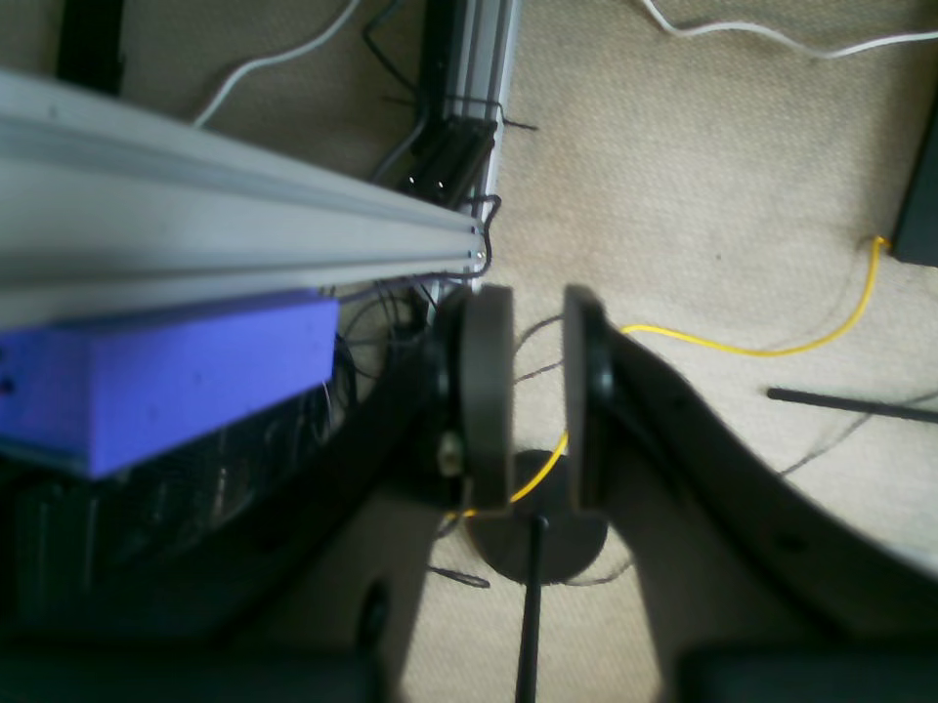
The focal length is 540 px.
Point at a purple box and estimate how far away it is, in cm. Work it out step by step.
Pixel: (123, 381)
Endpoints: (117, 318), (136, 462)
Size in the image = √((136 - 117)² + (462 - 318)²) = 145 px
Real size ≈ 4.1 cm
Depth = focal length · real size / size in the image = 540 · 4.1 / 145 = 15.3 cm
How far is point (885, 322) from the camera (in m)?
0.74
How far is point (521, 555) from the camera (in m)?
0.81
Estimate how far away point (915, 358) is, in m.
0.75
